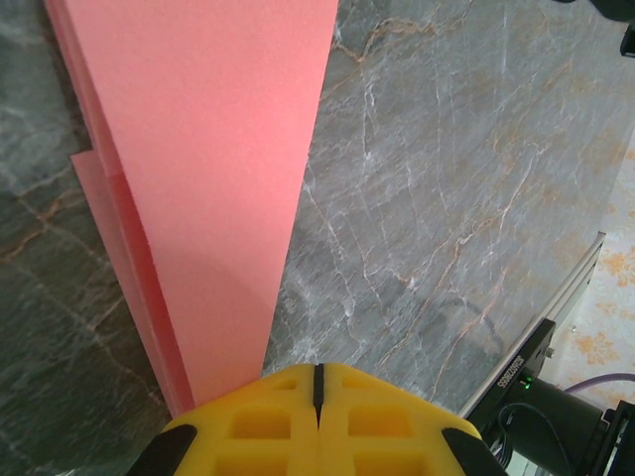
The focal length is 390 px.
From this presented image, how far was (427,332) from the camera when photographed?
0.169m

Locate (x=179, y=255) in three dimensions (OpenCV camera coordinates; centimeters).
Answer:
(-2.2, 0.3, 6.4)

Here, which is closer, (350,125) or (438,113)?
(350,125)

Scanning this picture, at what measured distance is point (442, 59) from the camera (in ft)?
0.363

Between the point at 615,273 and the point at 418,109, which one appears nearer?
the point at 418,109

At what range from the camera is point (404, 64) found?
0.326ft

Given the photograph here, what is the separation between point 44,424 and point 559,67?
0.751ft

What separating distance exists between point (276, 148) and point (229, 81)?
0.015 metres

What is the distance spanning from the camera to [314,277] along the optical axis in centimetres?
10.1

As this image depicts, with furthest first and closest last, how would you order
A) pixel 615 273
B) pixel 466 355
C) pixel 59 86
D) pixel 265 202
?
pixel 615 273 > pixel 466 355 > pixel 265 202 > pixel 59 86

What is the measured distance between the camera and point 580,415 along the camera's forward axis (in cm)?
29.0

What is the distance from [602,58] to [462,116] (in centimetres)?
17.1

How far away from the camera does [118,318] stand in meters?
0.066

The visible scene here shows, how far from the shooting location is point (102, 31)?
4.9cm

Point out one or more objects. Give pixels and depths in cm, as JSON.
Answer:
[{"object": "paper plane", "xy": [198, 149], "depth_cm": 6.1}]

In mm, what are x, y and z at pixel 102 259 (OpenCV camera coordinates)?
(-33, 3, 61)

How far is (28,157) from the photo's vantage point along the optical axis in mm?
50

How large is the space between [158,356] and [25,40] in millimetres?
52
